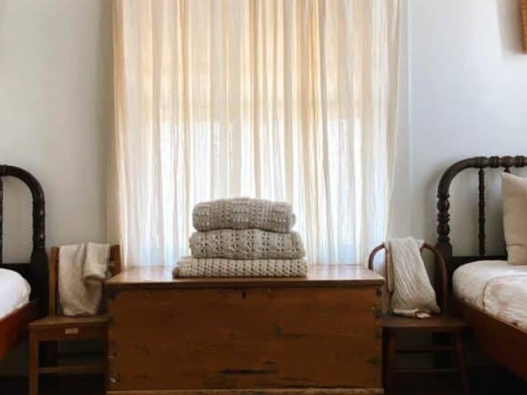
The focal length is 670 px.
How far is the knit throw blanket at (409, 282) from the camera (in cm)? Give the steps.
Opposite edges: (397, 237), (417, 317)
Physical span ≈ 36.0 cm
Span in pixels = √((417 − 397)² + (317 − 237)²) = 82 px
Distance = focal length × physical span ÷ span in pixels = 670 × 36.0 ÷ 82 = 294.1 cm
